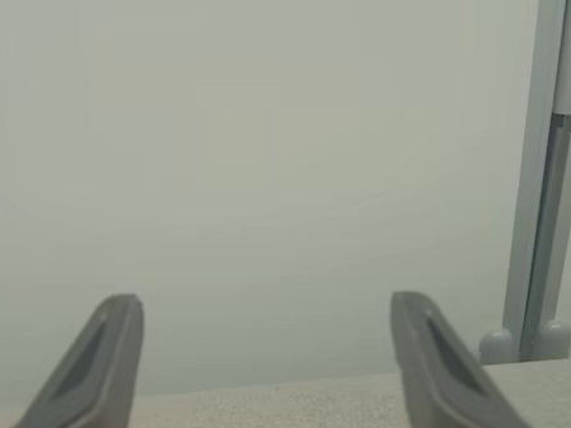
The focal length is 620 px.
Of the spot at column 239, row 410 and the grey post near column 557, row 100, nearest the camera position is the spot at column 239, row 410.
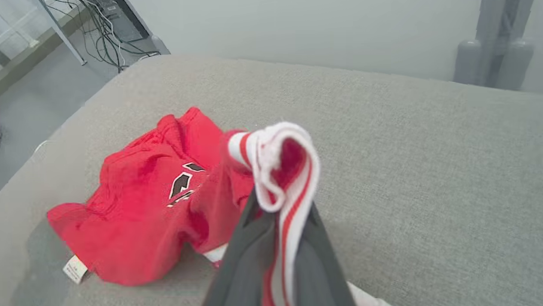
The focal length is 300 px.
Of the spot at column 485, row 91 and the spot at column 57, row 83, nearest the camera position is the spot at column 485, row 91.
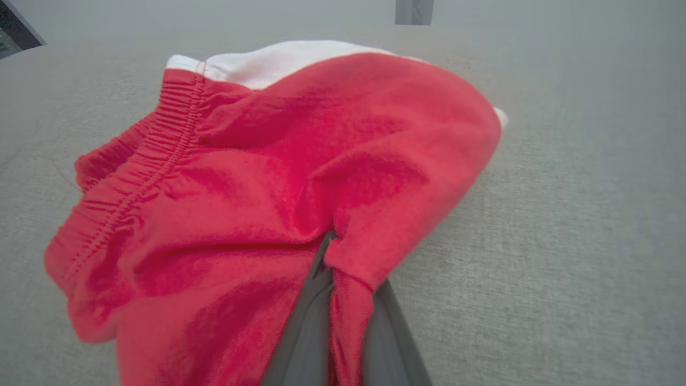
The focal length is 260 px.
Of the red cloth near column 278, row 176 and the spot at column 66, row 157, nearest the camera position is the red cloth near column 278, row 176.
